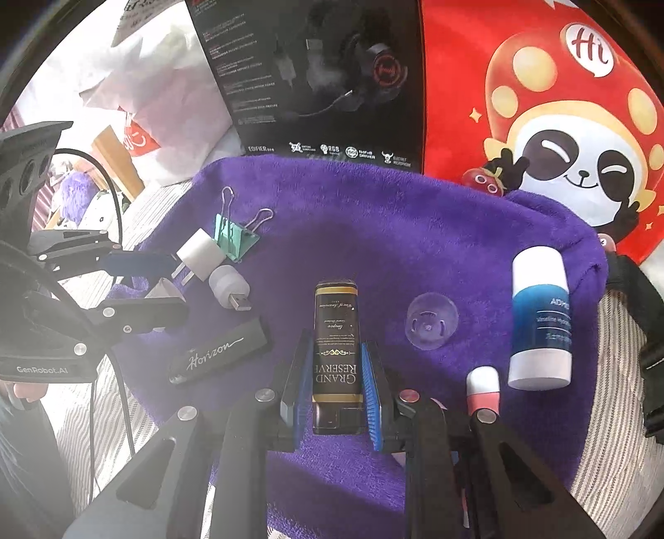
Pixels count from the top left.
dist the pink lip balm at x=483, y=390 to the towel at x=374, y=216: 13.4 cm.
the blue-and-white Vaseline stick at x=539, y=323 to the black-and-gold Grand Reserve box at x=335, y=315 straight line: 10.2 cm.
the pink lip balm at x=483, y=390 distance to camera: 10.0 cm.
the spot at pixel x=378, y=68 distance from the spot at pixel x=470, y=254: 14.6 cm.
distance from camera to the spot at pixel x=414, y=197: 15.8 cm.
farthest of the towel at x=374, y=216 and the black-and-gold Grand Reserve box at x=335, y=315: The towel.
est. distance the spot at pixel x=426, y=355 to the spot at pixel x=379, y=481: 7.2 cm.
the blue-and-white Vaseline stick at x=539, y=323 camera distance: 9.1 cm.
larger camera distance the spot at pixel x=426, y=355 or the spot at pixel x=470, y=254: The spot at pixel x=470, y=254.
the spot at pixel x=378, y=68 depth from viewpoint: 13.1 cm.
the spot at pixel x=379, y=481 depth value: 9.7 cm.
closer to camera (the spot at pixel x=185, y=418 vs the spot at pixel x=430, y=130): The spot at pixel x=185, y=418.
